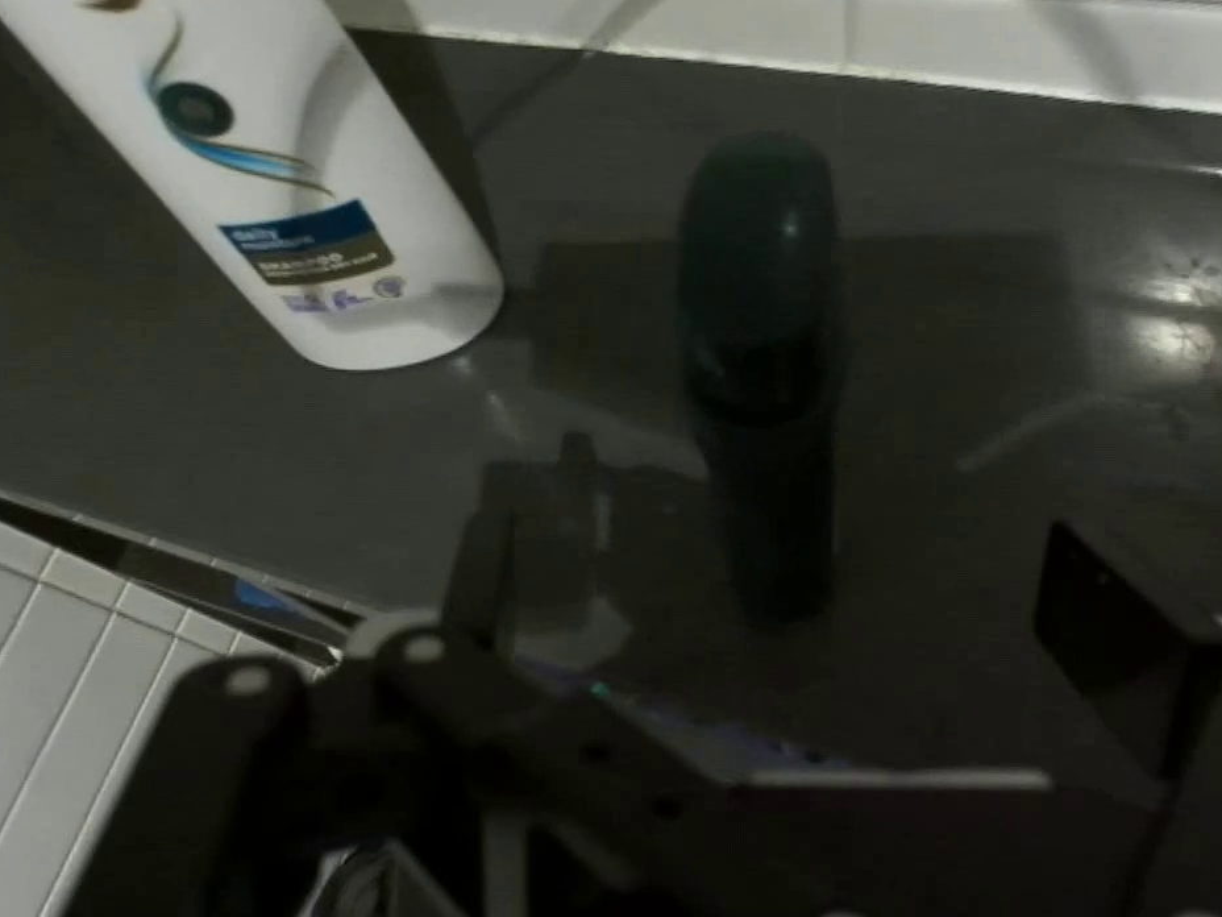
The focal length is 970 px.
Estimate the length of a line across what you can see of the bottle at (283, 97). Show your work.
Real size ≈ 6.3 cm
Edge pixels: (164, 203), (350, 39)
Size in pixels = √((350 - 164)² + (203 - 39)²) = 248 px
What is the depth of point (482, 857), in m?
0.098
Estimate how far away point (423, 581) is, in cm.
28.2
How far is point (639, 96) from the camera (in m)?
0.347
